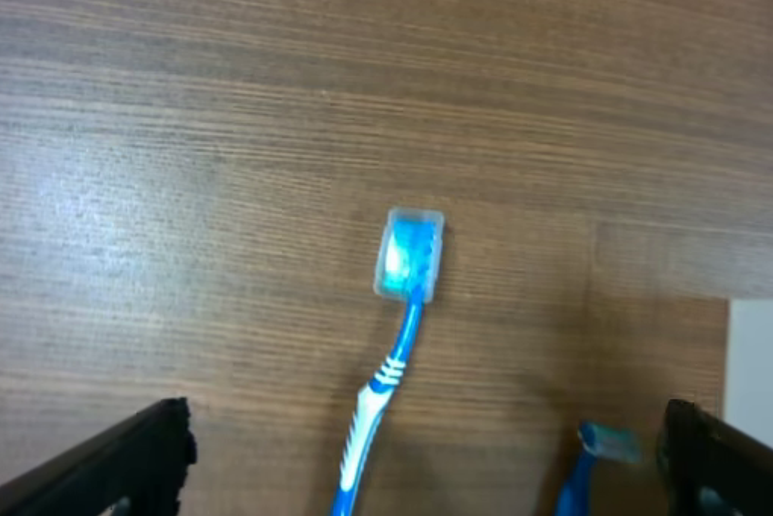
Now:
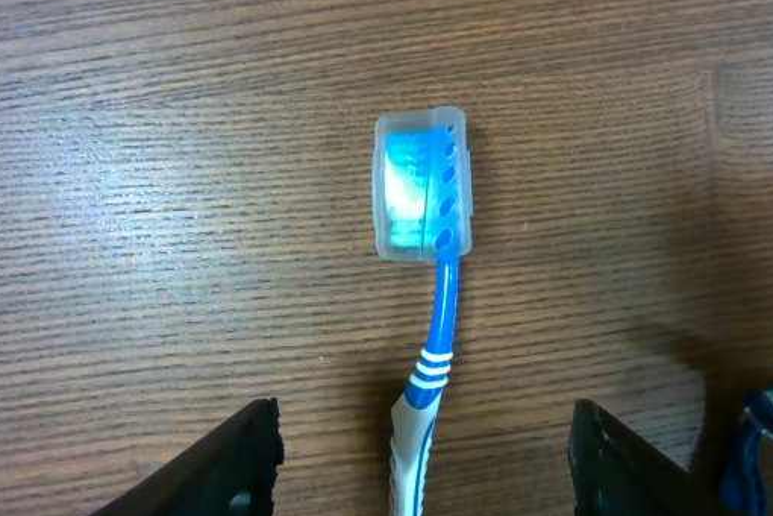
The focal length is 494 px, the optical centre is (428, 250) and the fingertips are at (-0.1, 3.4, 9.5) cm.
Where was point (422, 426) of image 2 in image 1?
[375, 410]
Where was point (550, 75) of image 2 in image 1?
[499, 205]
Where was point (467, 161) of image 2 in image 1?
[440, 246]
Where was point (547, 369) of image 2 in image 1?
[463, 391]
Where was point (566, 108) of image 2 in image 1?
[504, 227]
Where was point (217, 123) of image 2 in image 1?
[288, 187]
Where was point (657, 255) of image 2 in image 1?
[545, 331]
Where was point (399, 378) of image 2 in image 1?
[365, 376]
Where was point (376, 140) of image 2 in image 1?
[388, 222]
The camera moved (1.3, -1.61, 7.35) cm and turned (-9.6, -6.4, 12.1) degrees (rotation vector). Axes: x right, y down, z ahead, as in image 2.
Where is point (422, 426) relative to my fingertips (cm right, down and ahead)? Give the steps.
In image 1: (375, 410)
Lens distortion: small
Corrected for the turn = (375, 410) rotated by (9.6, 6.4, -12.1) degrees = (456, 324)
Disparity in y = 324 - 426 = -102 px
Pixels from centre = 324 - 250 = 74 px
Depth = (focal length × move down - pixels from centre × move ahead) / disparity = (494 × (-1.61) - 74 × 7.35) / (-102) = (-795.34 - 543.9) / (-102) = -1339.24 / (-102) = 13.1 cm
Right of the camera = (x - centre x) × depth / focal length = (422 - 428) × 13.1 / 494 = -0.2 cm
Down from the camera = (y - centre y) × depth / focal length = (426 - 250) × 13.1 / 494 = 4.7 cm
Offset = (right, down, depth) - fingertips = (-0.2, 4.7, 13.1) - (-0.1, 3.4, 9.5) = (-0.1, 1.3, 3.6) cm
Is that point where the fingertips would close? no
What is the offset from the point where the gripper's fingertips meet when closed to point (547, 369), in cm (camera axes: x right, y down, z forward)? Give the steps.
In image 1: (463, 391)
Lens distortion: small
Corrected for the turn = (463, 391) rotated by (9.6, 6.4, -12.1) degrees = (537, 291)
Disparity in y = 291 - 369 = -78 px
Pixels from centre = 291 - 250 = 41 px
Depth = (focal length × move down - pixels from centre × move ahead) / disparity = (494 × (-1.61) - 41 × 7.35) / (-78) = (-795.34 - 301.35) / (-78) = -1096.69 / (-78) = 14.1 cm
Right of the camera = (x - centre x) × depth / focal length = (547 - 428) × 14.1 / 494 = 3.4 cm
Down from the camera = (y - centre y) × depth / focal length = (369 - 250) × 14.1 / 494 = 3.4 cm
Offset = (right, down, depth) - fingertips = (3.4, 3.4, 14.1) - (-0.1, 3.4, 9.5) = (3.5, 0.0, 4.6) cm
Is that point where the fingertips would close? no
